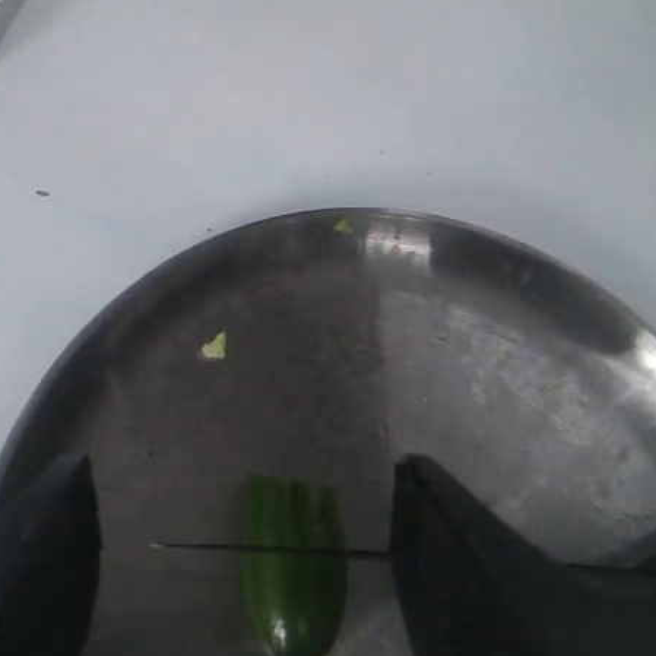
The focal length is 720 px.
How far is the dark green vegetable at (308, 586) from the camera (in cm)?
20.7
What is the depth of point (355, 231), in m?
0.269
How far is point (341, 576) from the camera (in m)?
0.208
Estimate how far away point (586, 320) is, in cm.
27.0
